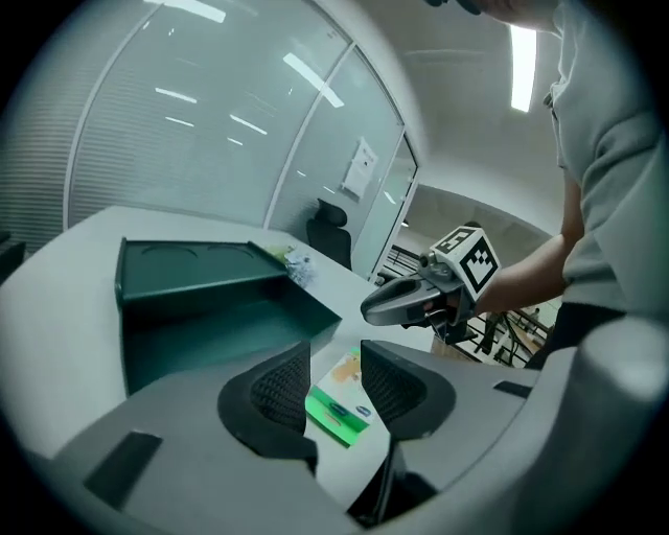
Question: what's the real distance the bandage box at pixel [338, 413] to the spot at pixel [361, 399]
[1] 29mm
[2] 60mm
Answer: [1]

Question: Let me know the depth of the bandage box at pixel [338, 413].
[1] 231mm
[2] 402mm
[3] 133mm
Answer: [3]

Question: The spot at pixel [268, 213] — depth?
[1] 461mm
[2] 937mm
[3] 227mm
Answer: [2]

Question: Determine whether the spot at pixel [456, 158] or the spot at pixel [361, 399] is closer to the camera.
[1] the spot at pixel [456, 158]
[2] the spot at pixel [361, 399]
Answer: [2]

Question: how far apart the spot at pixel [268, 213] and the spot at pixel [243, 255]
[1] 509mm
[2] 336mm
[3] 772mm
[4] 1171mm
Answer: [3]

